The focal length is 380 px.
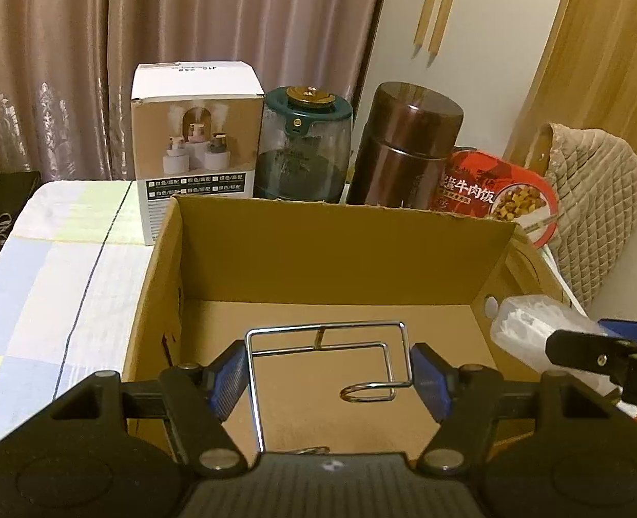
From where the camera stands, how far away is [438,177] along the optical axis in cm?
46.0

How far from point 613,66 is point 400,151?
1.632 feet

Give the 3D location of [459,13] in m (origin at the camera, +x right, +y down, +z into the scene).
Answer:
(0.303, -0.537, 0.670)

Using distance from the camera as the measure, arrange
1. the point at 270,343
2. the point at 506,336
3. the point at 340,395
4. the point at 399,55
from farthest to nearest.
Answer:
the point at 399,55 → the point at 270,343 → the point at 340,395 → the point at 506,336

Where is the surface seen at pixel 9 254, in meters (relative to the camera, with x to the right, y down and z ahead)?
(-0.387, -0.005, 0.364)

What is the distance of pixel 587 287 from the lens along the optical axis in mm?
771

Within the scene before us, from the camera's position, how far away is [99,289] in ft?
1.201

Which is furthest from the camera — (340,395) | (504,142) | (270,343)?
(504,142)

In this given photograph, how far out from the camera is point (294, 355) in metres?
0.355

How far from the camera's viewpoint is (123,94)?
3.473 ft

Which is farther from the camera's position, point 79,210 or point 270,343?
point 79,210

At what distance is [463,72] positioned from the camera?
69.1 centimetres

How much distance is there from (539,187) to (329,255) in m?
0.345

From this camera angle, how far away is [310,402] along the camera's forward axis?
323 millimetres

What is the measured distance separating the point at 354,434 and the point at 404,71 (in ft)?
3.073

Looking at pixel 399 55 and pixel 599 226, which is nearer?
pixel 599 226

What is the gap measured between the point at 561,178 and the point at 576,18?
0.284m

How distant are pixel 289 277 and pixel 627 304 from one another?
92.5 centimetres

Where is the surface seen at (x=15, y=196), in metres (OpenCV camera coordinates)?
(-1.116, -0.224, 1.069)

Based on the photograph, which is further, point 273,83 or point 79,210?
point 273,83

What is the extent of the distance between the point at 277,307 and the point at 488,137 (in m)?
0.515

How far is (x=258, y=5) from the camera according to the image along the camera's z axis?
3.338 feet

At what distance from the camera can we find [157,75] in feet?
1.133
